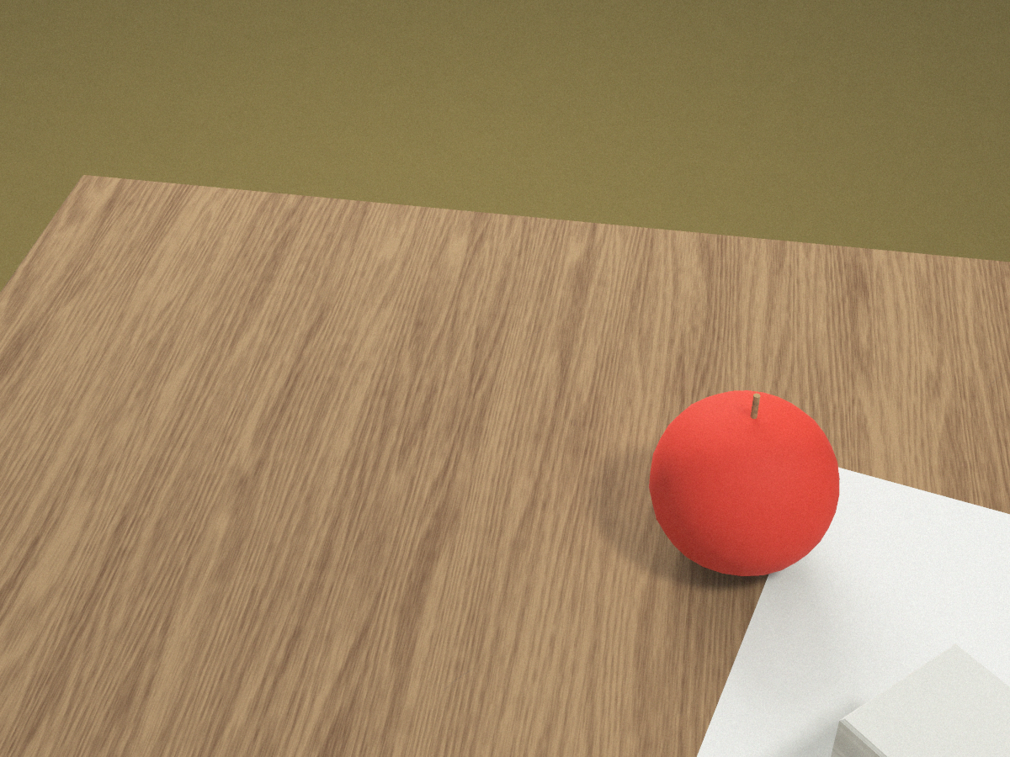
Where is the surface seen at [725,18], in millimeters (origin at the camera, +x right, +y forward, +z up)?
(353, 2444, 574)

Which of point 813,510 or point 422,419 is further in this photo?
point 422,419

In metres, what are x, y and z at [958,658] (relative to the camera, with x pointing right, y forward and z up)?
(0.146, 0.494, -0.090)

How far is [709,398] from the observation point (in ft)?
1.919

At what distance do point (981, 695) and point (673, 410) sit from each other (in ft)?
0.733

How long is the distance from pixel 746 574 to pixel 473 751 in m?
0.125

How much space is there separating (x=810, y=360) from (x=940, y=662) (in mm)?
233

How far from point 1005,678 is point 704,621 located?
0.110m

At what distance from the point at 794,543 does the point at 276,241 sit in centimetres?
33.2

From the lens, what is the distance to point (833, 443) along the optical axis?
2.158 feet

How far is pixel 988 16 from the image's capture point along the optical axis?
2.465 meters

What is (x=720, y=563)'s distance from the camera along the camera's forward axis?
0.570 metres

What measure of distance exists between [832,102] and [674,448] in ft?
5.797

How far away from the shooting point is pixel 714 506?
556mm

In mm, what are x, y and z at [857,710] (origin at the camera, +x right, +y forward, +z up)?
(110, 477, -103)

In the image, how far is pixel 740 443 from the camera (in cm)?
55.8

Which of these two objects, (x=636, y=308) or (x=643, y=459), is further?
(x=636, y=308)

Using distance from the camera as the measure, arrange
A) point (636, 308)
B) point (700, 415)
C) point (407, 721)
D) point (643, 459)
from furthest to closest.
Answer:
point (636, 308)
point (643, 459)
point (700, 415)
point (407, 721)

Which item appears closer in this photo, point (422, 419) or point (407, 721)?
point (407, 721)

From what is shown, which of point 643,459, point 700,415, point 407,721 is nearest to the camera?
point 407,721

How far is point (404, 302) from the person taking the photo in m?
0.734

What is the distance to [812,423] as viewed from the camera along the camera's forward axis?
1.890 ft

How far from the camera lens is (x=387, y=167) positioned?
6.797ft
